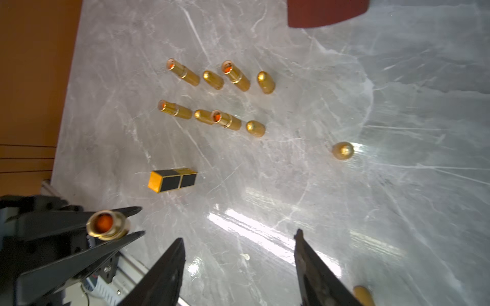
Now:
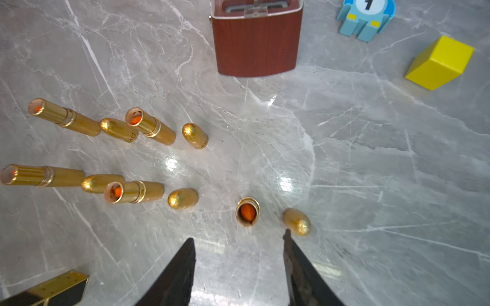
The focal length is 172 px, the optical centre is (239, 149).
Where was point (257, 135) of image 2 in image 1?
[318, 82]
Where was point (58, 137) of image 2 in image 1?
[175, 87]
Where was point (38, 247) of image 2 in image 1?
[170, 154]
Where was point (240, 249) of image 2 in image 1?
[294, 169]
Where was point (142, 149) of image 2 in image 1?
[227, 94]
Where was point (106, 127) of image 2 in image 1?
[206, 77]
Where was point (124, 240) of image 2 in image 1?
[216, 155]
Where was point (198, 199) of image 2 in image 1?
[265, 131]
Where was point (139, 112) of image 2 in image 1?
[229, 64]
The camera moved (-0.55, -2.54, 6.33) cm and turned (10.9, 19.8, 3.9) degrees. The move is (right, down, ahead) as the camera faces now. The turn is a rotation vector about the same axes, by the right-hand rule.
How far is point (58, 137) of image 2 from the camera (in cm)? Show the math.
Match in image 1: (175, 87)
Lens distortion: small
With the camera's turn undone = (175, 87) rotated by (-10.9, -19.8, -3.9) degrees = (96, 120)
Disparity in x = 96 - 58 = 38 px
Pixels from centre = 96 - 239 = -143 px
Depth = (focal length * move right - pixels from centre * move ahead) / disparity = (172 * (-0.55) - (-143) * 6.33) / 38 = (-94.6 - (-905.19)) / 38 = 810.59 / 38 = 21.3 cm
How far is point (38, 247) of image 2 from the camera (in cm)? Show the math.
Match in image 1: (170, 154)
Lens distortion: small, but non-square pixels can throw off triangulation
Estimated depth: about 19.0 cm
